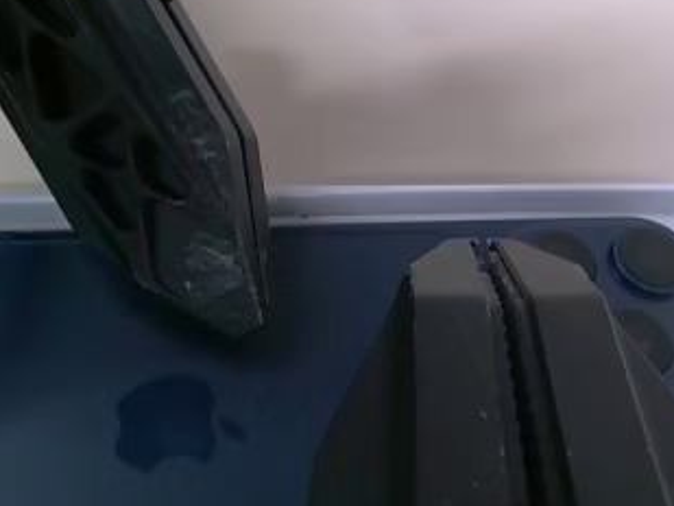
Prompt: Find the depth of the phone at [155, 496].
Response: 4.9 inches.

Prompt: checking depth order, the point at [583, 330] or the point at [594, 92] nearer the camera?
Response: The point at [583, 330].

Prompt: Determine whether the point at [509, 278] is located at a distance greater than 7.2 inches from the camera. (yes/no)
Response: No.

